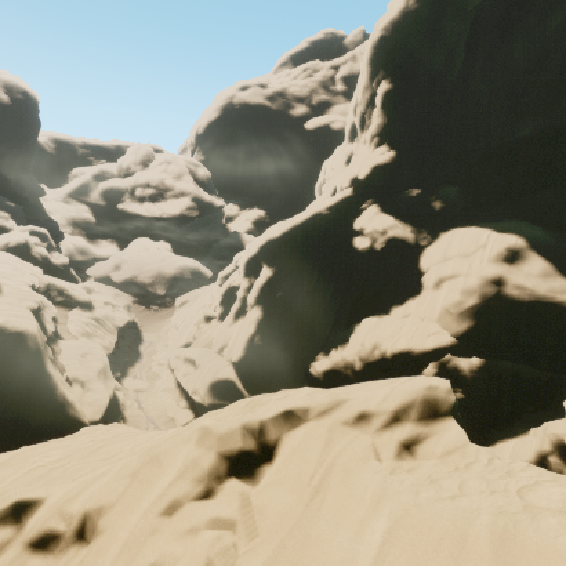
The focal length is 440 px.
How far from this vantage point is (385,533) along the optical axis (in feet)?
21.8

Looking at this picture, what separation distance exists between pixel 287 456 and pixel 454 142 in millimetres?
37231

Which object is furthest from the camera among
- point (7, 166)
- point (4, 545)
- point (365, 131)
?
point (7, 166)

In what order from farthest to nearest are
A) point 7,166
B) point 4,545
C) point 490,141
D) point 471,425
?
point 7,166 → point 490,141 → point 471,425 → point 4,545

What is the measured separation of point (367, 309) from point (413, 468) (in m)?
27.1

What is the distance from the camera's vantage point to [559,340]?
27973mm

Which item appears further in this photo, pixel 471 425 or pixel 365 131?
pixel 365 131

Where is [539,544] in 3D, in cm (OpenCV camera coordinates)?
(342, 355, 603)

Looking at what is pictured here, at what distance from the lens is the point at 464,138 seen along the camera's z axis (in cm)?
3968

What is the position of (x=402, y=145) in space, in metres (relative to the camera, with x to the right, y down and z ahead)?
(9.97, -11.51, 39.53)

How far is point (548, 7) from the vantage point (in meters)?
33.6

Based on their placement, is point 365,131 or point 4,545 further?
point 365,131

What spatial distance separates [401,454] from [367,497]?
1.61 meters

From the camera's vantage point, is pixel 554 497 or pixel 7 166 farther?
pixel 7 166

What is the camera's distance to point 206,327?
46.2 meters

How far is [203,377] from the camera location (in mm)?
37160

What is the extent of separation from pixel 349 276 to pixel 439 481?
2903cm

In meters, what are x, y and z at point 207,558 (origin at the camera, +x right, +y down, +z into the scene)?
(-1.22, 4.46, 6.76)

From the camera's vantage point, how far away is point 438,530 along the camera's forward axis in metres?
6.52

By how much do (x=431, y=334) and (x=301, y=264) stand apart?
12.2 meters

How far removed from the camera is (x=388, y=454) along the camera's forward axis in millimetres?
8841

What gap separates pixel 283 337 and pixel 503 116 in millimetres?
25454

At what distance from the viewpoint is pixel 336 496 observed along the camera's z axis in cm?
778
